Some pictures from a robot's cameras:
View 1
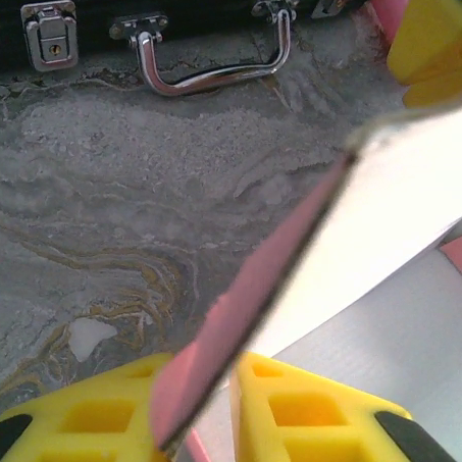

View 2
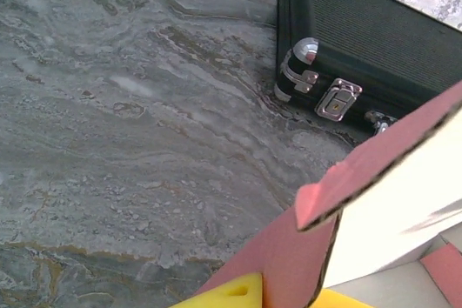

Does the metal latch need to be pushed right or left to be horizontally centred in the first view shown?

right

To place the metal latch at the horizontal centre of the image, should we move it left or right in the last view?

left

